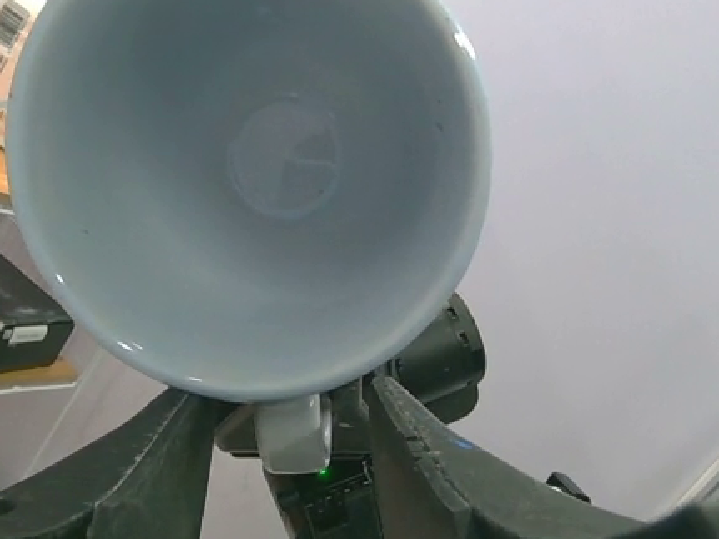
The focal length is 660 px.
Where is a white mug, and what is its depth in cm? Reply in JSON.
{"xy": [247, 144], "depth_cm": 16.1}
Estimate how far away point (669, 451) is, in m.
0.759
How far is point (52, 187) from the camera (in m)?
0.121
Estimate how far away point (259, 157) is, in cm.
16.1
